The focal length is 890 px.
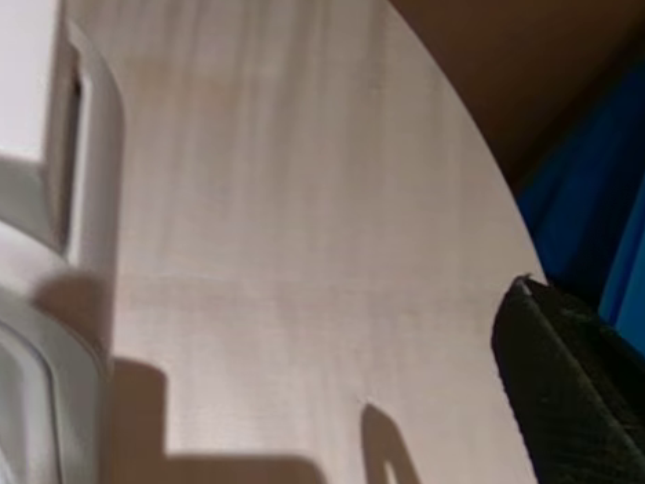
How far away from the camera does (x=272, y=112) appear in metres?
0.290

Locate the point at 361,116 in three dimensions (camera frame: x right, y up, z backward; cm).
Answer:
(1.1, 3.9, -29.7)

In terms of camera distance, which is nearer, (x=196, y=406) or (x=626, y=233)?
(x=196, y=406)

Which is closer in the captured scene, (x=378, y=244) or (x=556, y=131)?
(x=378, y=244)

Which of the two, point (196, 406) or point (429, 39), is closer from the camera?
point (196, 406)

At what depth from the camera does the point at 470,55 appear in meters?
0.639

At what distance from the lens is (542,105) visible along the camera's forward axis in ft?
2.274

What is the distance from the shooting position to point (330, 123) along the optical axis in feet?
0.962

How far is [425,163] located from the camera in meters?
0.292

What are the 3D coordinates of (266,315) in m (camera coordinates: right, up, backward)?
(-0.016, -0.021, -0.252)

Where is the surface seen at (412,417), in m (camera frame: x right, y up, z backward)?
(0.023, -0.048, -0.246)

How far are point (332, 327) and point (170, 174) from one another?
2.67 inches

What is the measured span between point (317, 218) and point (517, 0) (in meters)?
0.371

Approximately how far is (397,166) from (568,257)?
0.345 meters

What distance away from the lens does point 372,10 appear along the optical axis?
323mm

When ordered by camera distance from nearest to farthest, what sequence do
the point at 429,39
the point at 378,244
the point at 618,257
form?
1. the point at 378,244
2. the point at 618,257
3. the point at 429,39

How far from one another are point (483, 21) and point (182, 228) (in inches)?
15.72

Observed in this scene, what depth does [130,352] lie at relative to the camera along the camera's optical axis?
9.35 inches

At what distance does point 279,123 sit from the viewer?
0.289 m

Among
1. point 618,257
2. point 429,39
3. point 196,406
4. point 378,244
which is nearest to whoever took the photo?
point 196,406

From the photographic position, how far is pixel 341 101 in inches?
11.76

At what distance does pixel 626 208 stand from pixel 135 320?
0.371m

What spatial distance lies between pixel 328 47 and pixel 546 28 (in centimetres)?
34.8
